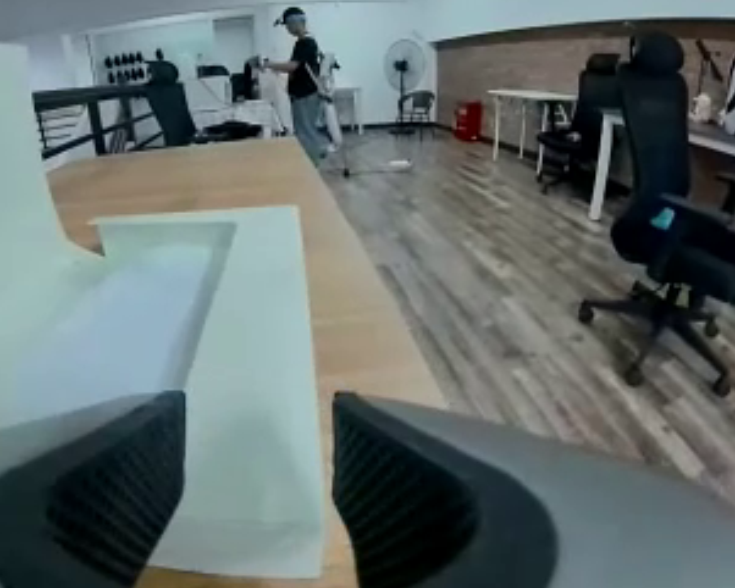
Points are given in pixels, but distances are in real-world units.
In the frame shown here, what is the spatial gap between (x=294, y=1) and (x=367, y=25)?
1.294 meters

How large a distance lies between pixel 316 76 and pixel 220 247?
3135 mm

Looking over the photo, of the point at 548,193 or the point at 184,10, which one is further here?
the point at 184,10

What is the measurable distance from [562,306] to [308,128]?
2.520m

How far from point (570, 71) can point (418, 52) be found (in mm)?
3033

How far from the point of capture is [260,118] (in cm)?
239.7

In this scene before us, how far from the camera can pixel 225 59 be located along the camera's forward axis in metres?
4.834

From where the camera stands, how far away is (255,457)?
5.53 inches

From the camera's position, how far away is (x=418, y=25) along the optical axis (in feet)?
17.535

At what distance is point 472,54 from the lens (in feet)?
15.434

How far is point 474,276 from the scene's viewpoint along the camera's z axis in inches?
79.48

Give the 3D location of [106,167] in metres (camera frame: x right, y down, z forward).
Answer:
(-0.751, -0.354, 0.841)

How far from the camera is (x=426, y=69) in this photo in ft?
18.963

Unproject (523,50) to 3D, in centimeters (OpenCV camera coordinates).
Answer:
(200.2, -267.7, 377.9)

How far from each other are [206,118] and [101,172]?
1885mm

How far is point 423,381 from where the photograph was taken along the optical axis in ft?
0.910

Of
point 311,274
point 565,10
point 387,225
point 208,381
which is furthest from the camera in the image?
point 565,10

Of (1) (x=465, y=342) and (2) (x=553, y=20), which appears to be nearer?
(1) (x=465, y=342)

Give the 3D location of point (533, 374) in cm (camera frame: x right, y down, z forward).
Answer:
(62.2, 30.8, 143.1)

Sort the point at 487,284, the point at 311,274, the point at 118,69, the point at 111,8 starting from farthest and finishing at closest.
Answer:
the point at 118,69 > the point at 111,8 > the point at 487,284 > the point at 311,274

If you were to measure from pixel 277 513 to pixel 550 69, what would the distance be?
4649mm

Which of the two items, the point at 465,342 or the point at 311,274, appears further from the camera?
the point at 465,342

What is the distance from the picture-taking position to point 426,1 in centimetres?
507.3
